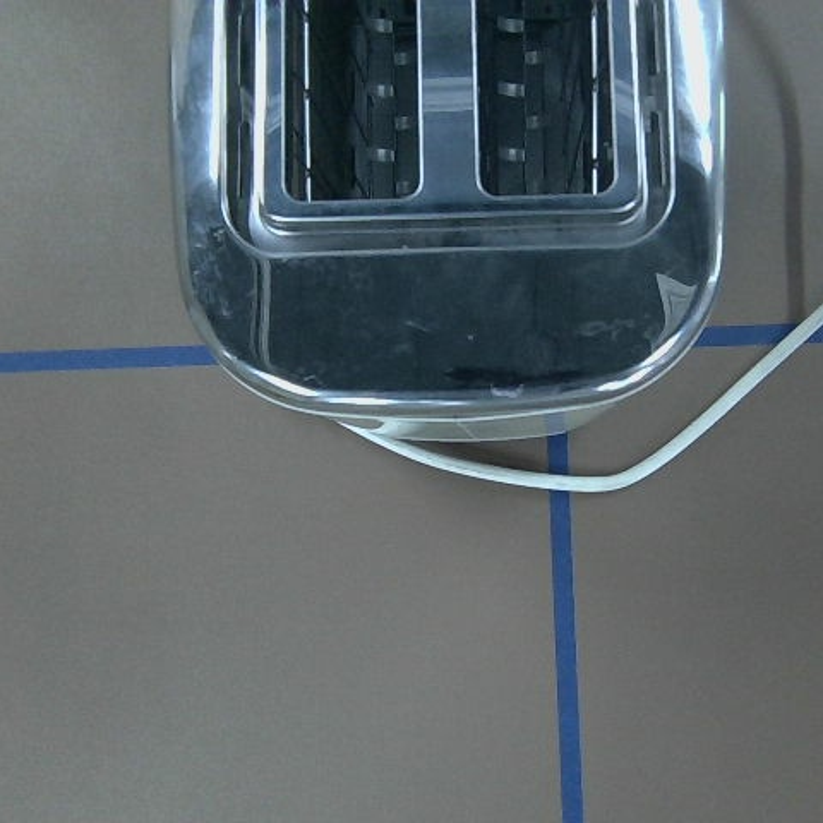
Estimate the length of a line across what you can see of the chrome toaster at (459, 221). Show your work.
Actual size ≈ 14.9 cm
Endpoints: (177, 221), (722, 221)
Size in the image = 722 - 177 = 545 px
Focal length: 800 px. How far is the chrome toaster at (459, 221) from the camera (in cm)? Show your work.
Distance from the camera = focal length · actual size / size in the image = 800 · 14.9 / 545 = 21.9 cm
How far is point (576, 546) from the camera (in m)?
0.392
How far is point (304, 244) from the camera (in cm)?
21.4
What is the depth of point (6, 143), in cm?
41.0
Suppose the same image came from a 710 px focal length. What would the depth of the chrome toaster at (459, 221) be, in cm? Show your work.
Distance from the camera = focal length · actual size / size in the image = 710 · 14.9 / 545 = 19.4 cm
